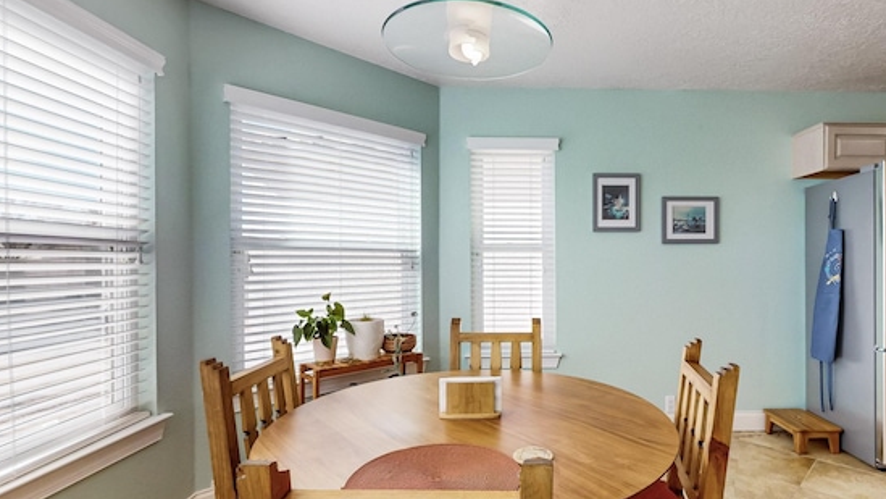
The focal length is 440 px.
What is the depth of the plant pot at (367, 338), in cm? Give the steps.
Opposite edges: (365, 318), (365, 360)
Real size ≈ 23.4 cm
Size in pixels = 360 - 318 = 42 px
Distance from the camera = focal length · real size / size in pixels = 440 · 23.4 / 42 = 245.1 cm
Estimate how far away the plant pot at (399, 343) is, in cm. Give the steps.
Opposite edges: (382, 344), (416, 343)
Real size ≈ 20.3 cm
Size in pixels = √((416 - 382)² + (344 - 343)²) = 34 px
Distance from the camera = focal length · real size / size in pixels = 440 · 20.3 / 34 = 262.7 cm
